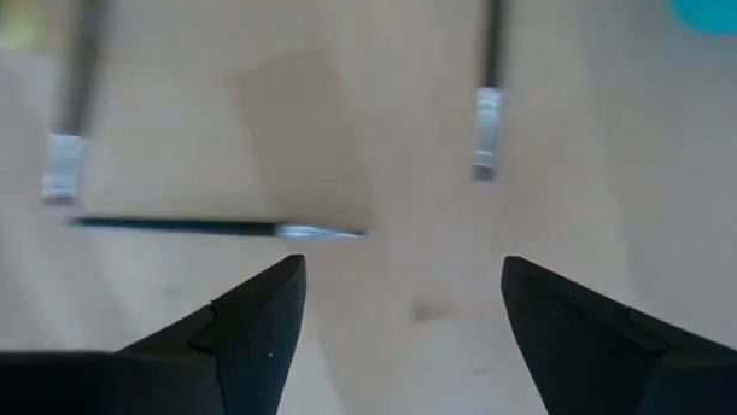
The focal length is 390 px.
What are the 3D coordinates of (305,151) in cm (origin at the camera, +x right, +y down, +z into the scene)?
(-2.7, -2.5, 17.2)

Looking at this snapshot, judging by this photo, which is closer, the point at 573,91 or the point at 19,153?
the point at 573,91

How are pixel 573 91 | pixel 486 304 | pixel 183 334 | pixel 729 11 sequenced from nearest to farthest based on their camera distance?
pixel 183 334 → pixel 729 11 → pixel 573 91 → pixel 486 304

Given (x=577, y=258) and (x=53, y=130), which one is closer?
(x=577, y=258)

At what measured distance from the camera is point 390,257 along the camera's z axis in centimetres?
17.6

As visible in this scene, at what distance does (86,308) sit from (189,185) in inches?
3.66

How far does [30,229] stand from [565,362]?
0.24 m

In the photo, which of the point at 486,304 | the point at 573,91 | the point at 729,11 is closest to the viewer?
the point at 729,11

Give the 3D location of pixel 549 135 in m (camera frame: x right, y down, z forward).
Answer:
(0.073, -0.029, 0.157)

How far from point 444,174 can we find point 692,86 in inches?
3.89

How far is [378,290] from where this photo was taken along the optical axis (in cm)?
18.0

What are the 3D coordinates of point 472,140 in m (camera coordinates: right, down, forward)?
(0.043, -0.028, 0.162)

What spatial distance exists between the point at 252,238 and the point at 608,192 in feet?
0.51

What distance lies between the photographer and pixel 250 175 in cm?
17.8

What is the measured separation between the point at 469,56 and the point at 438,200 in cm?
6.0

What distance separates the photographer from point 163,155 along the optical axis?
0.18 meters

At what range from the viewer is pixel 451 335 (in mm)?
180

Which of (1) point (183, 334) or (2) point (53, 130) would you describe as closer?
(1) point (183, 334)

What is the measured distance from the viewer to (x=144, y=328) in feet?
0.66

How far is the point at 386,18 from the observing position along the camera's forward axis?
0.514 ft

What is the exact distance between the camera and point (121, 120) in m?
0.18

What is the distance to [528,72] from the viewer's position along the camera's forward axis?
0.504 ft

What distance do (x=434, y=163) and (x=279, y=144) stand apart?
0.07 metres
